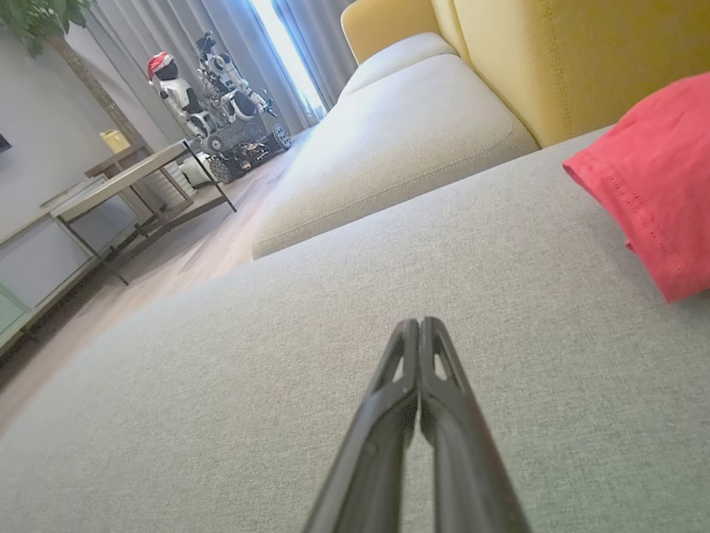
Which one is deeper in the image, the point at (38, 139) or the point at (640, 109)?
A) the point at (640, 109)
B) the point at (38, 139)
Answer:
B
Compared with the point at (648, 179), is the point at (35, 206) closer to the camera?
A) No
B) Yes
Answer:
A
How far from the camera would you say the point at (19, 367) is?
A) 3.91 m
B) 7.20 m
C) 2.13 m
Answer:
C
distance camera the point at (533, 445)
A) 0.11 m
B) 0.28 m
C) 0.07 m
D) 0.18 m
Answer:
D
I'd like the distance from the camera to the point at (53, 205).
A) 9.26 m
B) 2.52 m
C) 4.83 m
D) 17.77 m
Answer:
B
The point at (648, 179) from the point at (19, 367), distance?
A) 0.29 m
B) 2.72 m
C) 1.28 m
D) 0.61 m
Answer:
B
how far is it the point at (640, 109) to the point at (533, 445)
A) 0.74 m
B) 1.37 m
C) 0.22 m
D) 0.40 m
Answer:
C
